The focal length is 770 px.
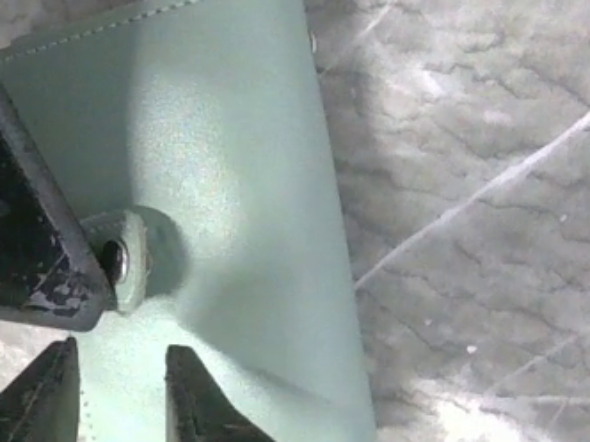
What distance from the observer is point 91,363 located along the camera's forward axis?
0.178m

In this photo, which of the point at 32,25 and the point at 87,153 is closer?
the point at 87,153

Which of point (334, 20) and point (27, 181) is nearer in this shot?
point (27, 181)

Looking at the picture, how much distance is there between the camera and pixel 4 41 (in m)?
0.193

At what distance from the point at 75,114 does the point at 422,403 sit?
0.099 metres

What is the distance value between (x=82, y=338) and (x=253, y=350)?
43mm

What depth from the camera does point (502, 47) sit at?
156mm

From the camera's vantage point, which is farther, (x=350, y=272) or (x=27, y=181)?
(x=350, y=272)

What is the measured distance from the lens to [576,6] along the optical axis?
150 millimetres

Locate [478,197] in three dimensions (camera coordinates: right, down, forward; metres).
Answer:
(0.035, -0.004, 0.163)

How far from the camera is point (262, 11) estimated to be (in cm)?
15.1

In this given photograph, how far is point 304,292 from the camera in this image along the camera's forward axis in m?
0.164

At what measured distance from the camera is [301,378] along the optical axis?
6.59 inches

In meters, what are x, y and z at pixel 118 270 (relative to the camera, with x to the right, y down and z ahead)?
(-0.038, 0.011, 0.163)

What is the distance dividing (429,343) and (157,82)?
80 mm

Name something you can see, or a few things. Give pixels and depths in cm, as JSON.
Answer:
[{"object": "card holder", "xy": [235, 107], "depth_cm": 15.5}]

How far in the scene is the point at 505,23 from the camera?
0.508ft

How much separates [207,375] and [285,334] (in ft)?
0.148
